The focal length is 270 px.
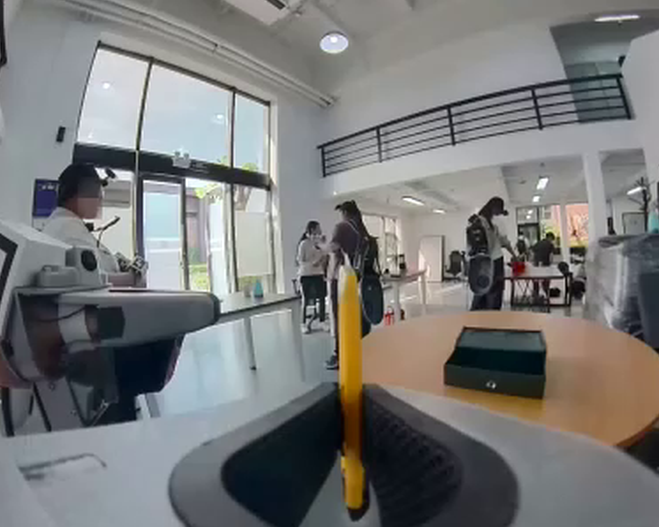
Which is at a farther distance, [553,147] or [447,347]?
[553,147]

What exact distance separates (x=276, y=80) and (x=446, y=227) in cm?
597.4

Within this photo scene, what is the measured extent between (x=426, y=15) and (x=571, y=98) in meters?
3.22

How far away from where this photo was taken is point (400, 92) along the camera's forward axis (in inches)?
178.44

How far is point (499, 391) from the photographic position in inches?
20.68

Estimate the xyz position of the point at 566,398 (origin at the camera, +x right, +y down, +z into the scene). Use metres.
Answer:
(0.508, 0.306, 0.424)

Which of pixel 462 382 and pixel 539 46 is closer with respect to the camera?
pixel 462 382

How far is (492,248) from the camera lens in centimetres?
262.3

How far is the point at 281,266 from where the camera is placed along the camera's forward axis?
510.0cm

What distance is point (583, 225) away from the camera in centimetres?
564.4

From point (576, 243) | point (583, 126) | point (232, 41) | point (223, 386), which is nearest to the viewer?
point (223, 386)

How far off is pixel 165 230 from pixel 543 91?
20.756 feet

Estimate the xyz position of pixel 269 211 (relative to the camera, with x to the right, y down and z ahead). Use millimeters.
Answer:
(-1185, -1013, 5134)

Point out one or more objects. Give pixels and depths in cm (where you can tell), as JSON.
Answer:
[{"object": "box", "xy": [499, 361], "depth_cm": 60.5}, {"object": "yellow utility knife", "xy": [350, 379]}]

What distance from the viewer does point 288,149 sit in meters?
5.10

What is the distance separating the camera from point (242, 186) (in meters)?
4.67

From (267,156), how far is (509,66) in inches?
188.03

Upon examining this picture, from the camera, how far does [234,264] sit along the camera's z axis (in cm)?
452.9
